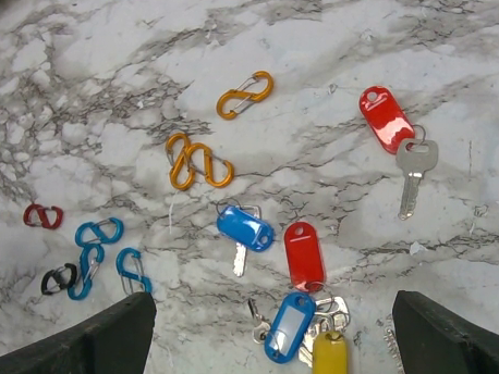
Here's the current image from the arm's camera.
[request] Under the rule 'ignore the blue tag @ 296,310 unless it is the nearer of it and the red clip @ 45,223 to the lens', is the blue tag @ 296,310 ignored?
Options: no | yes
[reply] no
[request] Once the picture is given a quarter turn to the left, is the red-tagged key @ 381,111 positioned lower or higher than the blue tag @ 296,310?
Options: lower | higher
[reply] higher
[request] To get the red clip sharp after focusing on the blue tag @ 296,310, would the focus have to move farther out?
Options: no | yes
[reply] yes
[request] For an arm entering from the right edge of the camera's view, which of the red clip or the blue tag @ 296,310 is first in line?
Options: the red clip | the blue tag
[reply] the blue tag
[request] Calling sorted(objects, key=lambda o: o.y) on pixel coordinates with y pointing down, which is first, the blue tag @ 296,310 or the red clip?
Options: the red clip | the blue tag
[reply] the red clip
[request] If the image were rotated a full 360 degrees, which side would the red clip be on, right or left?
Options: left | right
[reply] left
